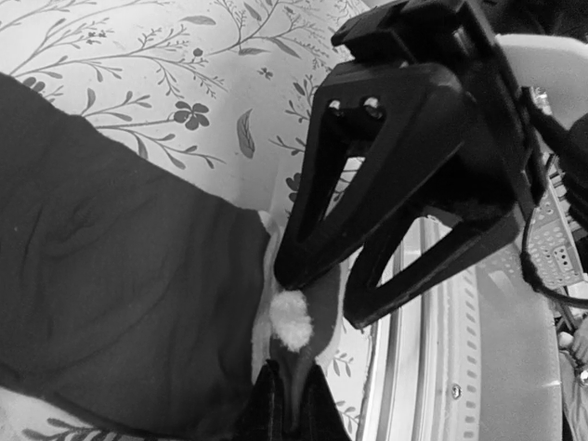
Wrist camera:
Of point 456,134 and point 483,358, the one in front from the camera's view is point 456,134.
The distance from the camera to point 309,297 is 4 inches.
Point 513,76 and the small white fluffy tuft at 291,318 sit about 4 inches from each other.
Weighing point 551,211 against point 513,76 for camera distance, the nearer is point 513,76.
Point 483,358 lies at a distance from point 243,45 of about 11 inches.
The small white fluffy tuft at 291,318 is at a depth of 3 inches.
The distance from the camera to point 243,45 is 7 inches.
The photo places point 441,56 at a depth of 3 inches.
